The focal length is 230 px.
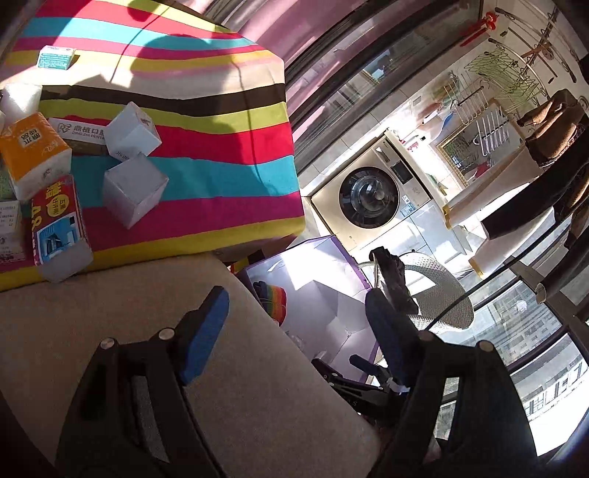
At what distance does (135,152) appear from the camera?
0.16 m

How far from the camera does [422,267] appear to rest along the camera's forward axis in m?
1.20

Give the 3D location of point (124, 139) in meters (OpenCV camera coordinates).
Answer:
(-0.144, -0.075, 0.139)

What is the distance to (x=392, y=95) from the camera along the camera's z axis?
4.085ft

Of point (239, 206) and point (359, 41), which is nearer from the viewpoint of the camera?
point (239, 206)

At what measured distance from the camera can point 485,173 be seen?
0.89 m

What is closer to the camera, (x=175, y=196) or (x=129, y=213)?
(x=129, y=213)

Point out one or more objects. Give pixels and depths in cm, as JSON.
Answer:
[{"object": "striped cushion", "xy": [205, 154], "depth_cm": 27.1}]

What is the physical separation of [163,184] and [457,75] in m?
1.88

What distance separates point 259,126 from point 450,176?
6.914 ft

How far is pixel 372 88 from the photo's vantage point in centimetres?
126.7

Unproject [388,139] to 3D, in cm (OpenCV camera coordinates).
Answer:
(68.4, -67.1, 150.1)

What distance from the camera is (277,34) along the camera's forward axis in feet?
2.26

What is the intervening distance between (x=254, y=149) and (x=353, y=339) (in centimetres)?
45.0

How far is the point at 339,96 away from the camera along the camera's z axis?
4.471ft

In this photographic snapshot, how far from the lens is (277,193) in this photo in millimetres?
349

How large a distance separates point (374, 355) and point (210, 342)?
1.151ft

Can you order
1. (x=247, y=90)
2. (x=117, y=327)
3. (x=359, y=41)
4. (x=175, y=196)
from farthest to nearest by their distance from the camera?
(x=359, y=41) → (x=247, y=90) → (x=175, y=196) → (x=117, y=327)
